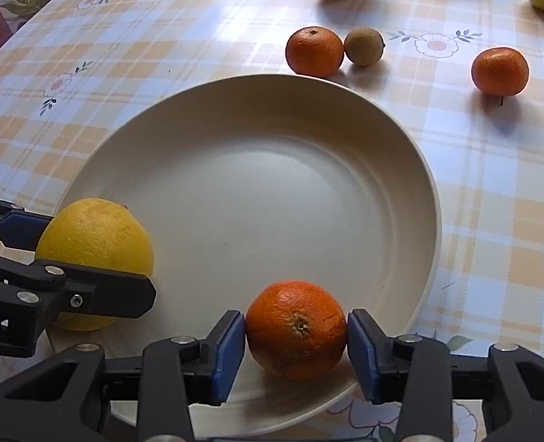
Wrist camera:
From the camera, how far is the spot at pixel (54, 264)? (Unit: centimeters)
Its depth is about 14.9 centimeters.

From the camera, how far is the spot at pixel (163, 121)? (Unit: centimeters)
Its depth is about 25.4 centimeters.

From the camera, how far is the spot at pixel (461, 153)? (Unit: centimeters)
Its depth is about 22.3 centimeters.

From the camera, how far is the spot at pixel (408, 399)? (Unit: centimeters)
Its depth is about 7.1 centimeters.

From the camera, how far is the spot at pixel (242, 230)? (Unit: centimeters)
Its depth is about 22.3 centimeters.

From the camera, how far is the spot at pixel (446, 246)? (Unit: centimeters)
Its depth is about 19.6 centimeters.

